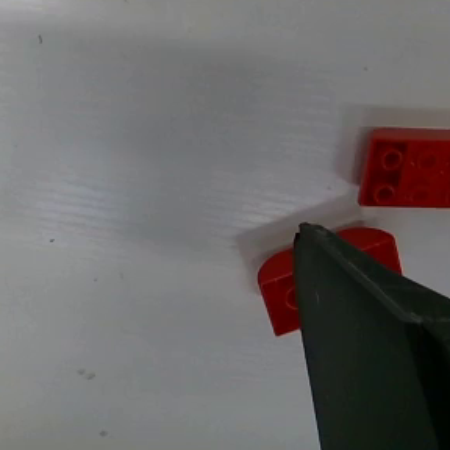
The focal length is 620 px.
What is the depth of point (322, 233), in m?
0.131
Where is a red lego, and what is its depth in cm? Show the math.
Pixel: (419, 167)
Edge pixels: (434, 206), (436, 129)
Size in pixels = √((436 − 434)² + (206 − 129)²) = 77 px
True size ≈ 3.4 cm
Distance = focal length × true size ÷ size in pixels = 620 × 3.4 ÷ 77 = 27.4 cm
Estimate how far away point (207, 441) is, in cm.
33.4
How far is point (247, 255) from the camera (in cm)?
29.4
